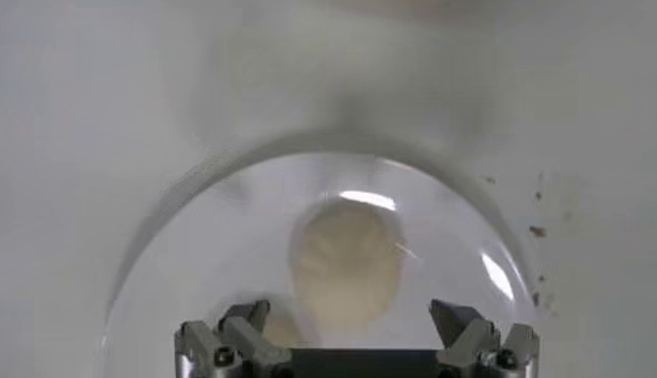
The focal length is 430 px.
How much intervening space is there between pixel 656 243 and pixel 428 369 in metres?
0.305

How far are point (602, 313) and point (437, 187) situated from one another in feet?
0.582

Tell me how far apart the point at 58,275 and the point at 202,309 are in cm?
10.0

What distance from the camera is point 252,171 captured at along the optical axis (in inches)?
11.57

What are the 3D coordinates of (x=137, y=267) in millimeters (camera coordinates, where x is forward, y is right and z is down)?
(280, -126, 52)

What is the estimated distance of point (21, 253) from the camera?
28.6cm

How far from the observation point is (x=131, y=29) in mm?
306

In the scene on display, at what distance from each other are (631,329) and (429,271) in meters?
0.182

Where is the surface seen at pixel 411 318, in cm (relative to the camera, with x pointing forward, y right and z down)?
(31.1, 6.1, 9.6)

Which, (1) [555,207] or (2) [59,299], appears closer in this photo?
(2) [59,299]

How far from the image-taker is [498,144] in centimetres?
33.4

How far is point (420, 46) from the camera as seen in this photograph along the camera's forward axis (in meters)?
0.332

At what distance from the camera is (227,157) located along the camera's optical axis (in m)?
0.307

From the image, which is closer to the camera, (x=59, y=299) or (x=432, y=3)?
(x=59, y=299)

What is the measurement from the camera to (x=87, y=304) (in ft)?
0.944

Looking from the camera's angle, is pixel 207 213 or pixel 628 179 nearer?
pixel 207 213

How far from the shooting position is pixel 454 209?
30.8 centimetres

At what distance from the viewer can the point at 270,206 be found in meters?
0.298

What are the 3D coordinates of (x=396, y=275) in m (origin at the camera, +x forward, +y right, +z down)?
(0.310, 0.050, 0.064)

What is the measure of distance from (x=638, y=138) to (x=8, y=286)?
19.21 inches

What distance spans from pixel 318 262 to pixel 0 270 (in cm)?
21.4
